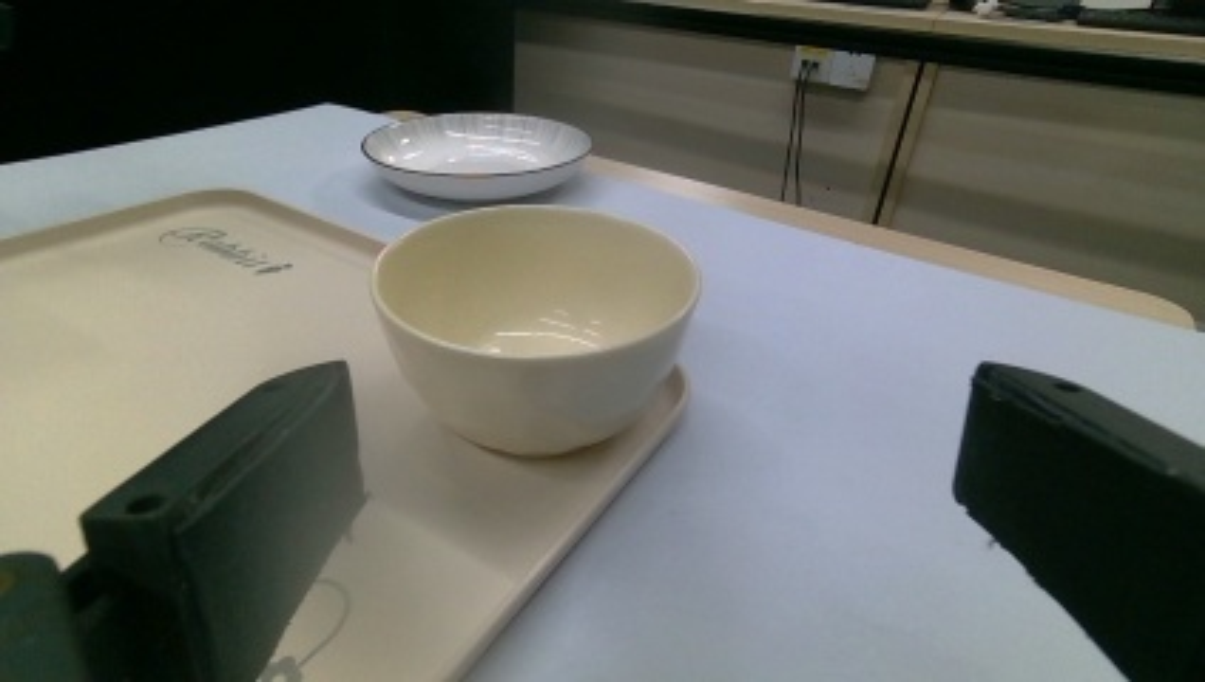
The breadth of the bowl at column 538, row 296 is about 10 centimetres.
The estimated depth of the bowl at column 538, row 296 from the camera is 30 centimetres.
